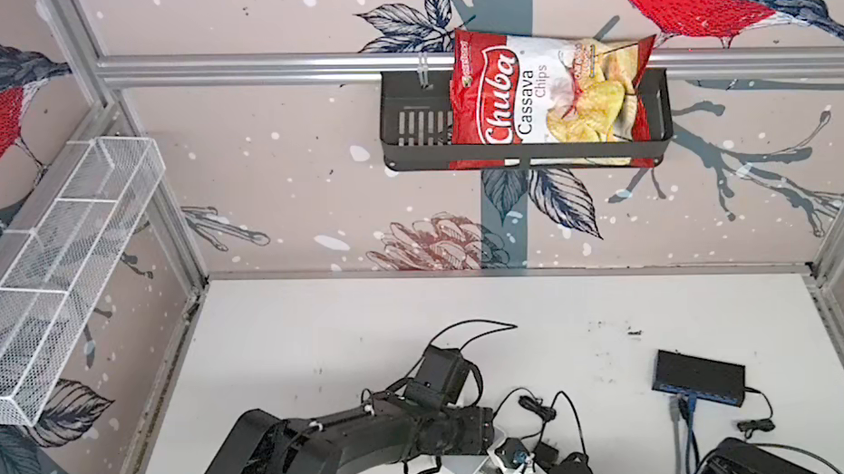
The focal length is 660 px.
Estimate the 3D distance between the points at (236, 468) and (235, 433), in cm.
3.0
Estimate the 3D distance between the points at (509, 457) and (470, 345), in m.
0.172
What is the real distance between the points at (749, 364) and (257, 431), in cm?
84.6
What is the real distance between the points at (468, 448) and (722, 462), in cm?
37.4
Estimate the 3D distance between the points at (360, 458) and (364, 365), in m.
0.514
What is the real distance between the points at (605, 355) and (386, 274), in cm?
45.6
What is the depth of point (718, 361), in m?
1.101
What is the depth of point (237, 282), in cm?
127.4
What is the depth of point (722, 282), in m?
1.260
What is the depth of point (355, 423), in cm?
62.4
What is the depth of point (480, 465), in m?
0.956
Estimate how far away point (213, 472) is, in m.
0.534
